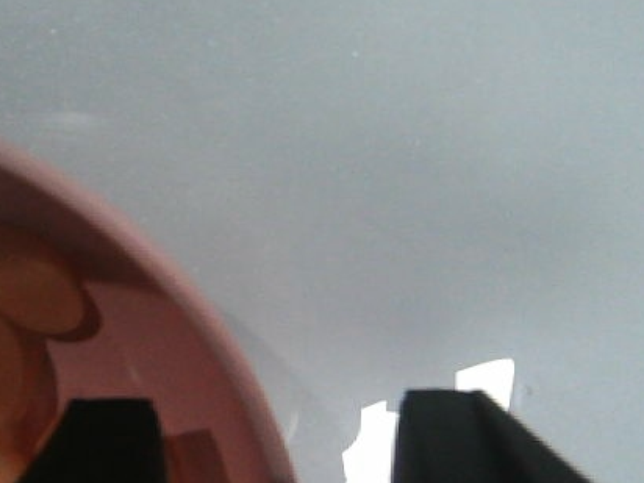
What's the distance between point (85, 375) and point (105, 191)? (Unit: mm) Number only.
39

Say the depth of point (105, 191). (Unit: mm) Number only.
160

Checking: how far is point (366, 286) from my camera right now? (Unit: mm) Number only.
166

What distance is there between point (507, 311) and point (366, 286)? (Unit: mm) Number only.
30

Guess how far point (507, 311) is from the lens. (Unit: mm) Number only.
168

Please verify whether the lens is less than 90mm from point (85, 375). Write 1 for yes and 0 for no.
0

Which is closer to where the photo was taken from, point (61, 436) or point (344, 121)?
point (61, 436)

